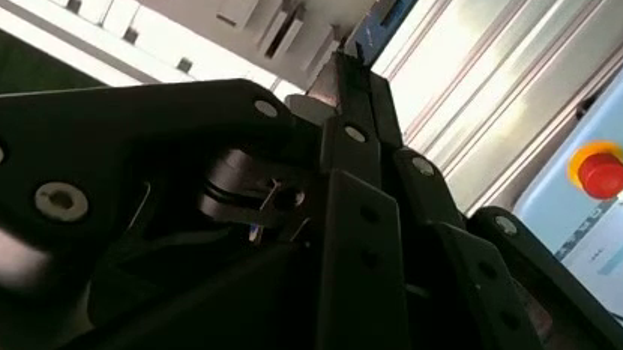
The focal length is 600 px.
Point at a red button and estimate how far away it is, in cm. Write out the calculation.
Pixel: (604, 173)
Opposite edges: (586, 159), (618, 191)
Apparent size = √((618 - 586)² + (191 - 159)²) = 45 px
True size ≈ 2.8 cm
Distance from the camera = focal length × true size / apparent size = 600 × 2.8 / 45 = 37.3 cm
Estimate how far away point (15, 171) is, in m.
0.072
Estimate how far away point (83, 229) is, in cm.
7.0
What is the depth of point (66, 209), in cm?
7.1
